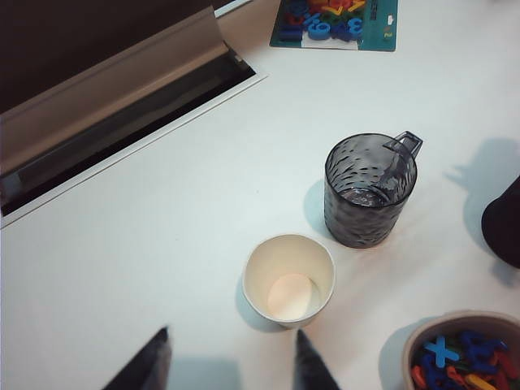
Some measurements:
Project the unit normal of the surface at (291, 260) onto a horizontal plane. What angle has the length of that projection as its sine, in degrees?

84°

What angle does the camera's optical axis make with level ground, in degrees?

60°

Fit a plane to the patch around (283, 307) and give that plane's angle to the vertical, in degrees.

86°

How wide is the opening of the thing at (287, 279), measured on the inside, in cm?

6.8 centimeters

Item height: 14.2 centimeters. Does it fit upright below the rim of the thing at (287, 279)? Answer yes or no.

no

